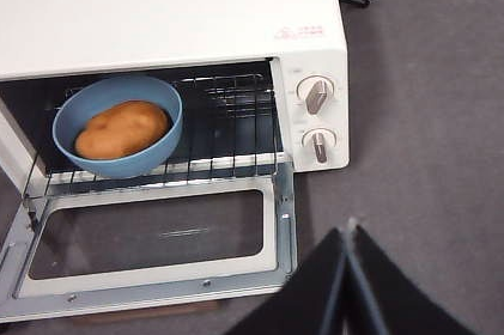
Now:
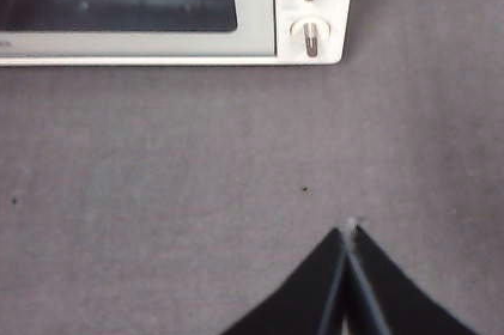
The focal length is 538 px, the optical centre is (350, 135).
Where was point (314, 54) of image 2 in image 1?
[323, 160]
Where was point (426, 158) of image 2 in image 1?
[433, 243]
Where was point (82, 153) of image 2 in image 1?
[130, 263]
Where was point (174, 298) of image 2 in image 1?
out of view
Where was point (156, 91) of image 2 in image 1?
[193, 205]
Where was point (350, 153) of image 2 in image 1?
hidden
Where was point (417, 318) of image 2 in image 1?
on the gripper
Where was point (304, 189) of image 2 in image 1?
hidden
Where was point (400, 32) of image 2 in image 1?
[401, 137]
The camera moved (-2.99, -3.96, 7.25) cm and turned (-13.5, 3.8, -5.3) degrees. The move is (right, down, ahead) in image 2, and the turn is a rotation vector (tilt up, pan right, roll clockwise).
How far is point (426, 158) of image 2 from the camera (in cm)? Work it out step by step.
In image 1: (433, 243)
Lens distortion: small
Without the rotation = (433, 243) rotated by (13.5, -3.8, 5.3) degrees = (391, 120)
Disparity in y = 120 - 158 = -38 px
Pixels from centre = 120 - 135 = -15 px
Depth = (focal length * move down - pixels from centre * move ahead) / disparity = (538 * (-3.96) - (-15) * 7.25) / (-38) = (-2130.48 - (-108.75)) / (-38) = -2021.73 / (-38) = 53.2 cm
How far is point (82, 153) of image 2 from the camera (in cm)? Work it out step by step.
In image 1: (130, 263)
Lens distortion: small
Without the rotation = (130, 263) rotated by (13.5, -3.8, 5.3) degrees = (88, 113)
Disparity in y = 113 - 153 = -40 px
Pixels from centre = 113 - 135 = -22 px
Depth = (focal length * move down - pixels from centre * move ahead) / disparity = (538 * (-3.96) - (-22) * 7.25) / (-40) = (-2130.48 - (-159.5)) / (-40) = -1970.98 / (-40) = 49.3 cm
